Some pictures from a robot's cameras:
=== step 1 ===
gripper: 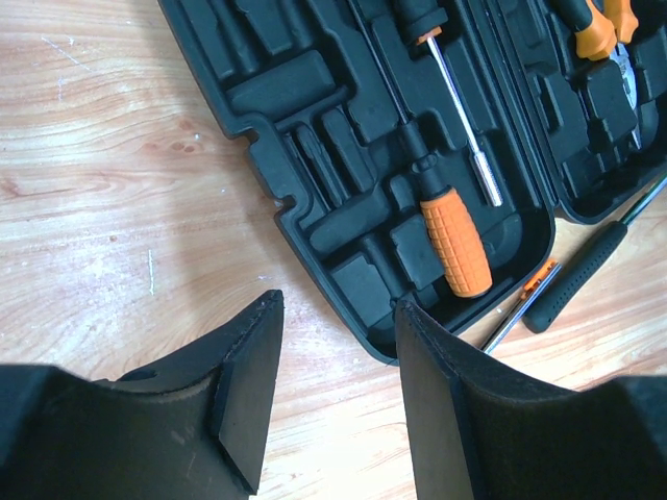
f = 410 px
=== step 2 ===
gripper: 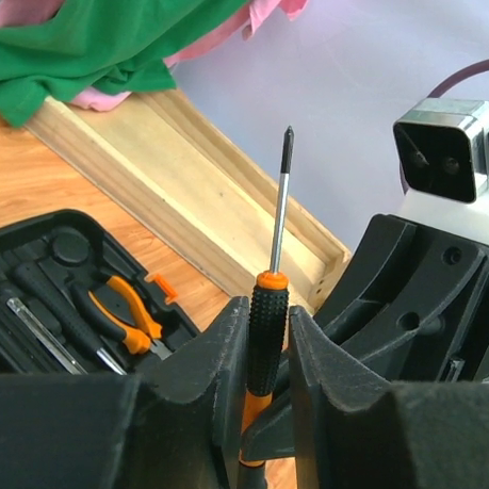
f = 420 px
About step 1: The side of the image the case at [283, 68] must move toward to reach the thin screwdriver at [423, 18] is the right.
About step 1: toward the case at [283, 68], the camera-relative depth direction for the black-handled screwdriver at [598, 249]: closer
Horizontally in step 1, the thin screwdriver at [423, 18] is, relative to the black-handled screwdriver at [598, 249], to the left.
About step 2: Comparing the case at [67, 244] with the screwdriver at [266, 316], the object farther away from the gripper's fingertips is the case.
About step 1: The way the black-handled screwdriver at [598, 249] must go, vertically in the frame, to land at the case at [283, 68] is up.
